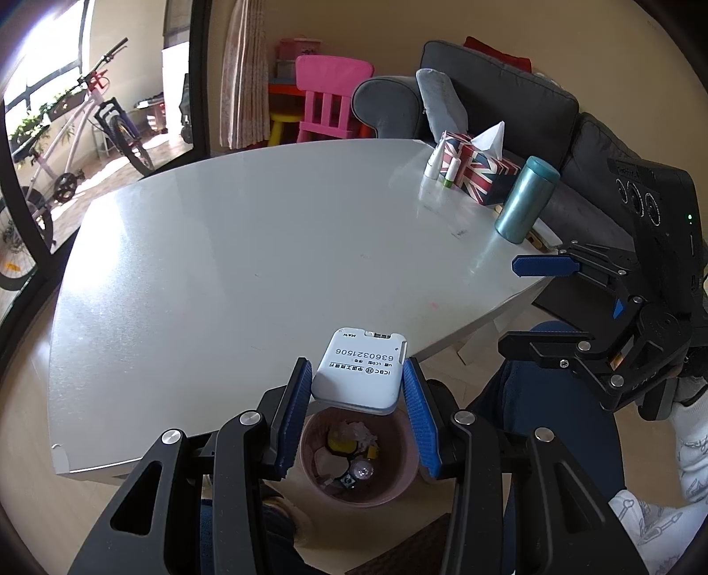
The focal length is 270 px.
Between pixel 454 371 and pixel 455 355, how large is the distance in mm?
60

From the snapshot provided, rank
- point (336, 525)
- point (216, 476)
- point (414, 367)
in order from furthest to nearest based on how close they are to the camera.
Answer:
1. point (336, 525)
2. point (414, 367)
3. point (216, 476)

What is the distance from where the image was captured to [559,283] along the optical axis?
2.846ft

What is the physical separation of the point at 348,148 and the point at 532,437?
0.65 metres

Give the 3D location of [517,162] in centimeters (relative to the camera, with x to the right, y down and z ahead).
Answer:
(72.0, -56.3, 95.9)

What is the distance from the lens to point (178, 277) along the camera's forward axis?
28.0 centimetres

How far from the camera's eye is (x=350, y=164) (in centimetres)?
52.2

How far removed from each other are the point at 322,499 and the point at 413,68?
1887 mm

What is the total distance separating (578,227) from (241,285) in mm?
987

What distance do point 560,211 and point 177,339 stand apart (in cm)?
103.2

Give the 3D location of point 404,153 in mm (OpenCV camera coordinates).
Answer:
(126, -342, 623)

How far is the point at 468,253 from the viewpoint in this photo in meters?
0.39

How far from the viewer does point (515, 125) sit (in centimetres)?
91.2

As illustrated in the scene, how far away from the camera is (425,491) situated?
0.52m

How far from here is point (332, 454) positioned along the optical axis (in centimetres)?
53.5

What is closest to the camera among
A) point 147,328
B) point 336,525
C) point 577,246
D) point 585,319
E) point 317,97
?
point 577,246

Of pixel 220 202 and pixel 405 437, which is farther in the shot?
pixel 405 437

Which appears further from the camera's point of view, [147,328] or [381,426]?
[381,426]

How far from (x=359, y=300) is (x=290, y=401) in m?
0.21

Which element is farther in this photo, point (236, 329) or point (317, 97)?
point (317, 97)

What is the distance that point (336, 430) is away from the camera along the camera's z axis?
0.55 metres

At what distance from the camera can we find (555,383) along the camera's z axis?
219mm

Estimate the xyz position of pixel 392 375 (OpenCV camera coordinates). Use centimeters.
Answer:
(1.7, 4.0, 11.9)
